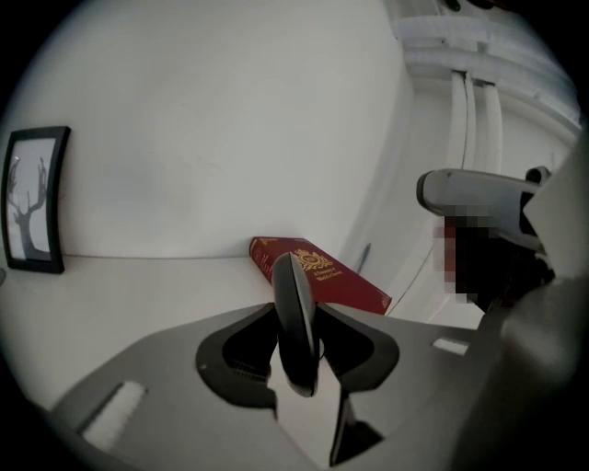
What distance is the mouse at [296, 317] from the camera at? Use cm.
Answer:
7.5 cm
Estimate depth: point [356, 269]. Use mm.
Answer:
892 mm
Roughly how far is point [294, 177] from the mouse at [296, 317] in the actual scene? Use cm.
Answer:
29.6 cm
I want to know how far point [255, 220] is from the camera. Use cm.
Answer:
29.4 cm
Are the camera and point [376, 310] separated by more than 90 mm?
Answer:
Yes
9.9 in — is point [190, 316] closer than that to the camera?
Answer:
Yes
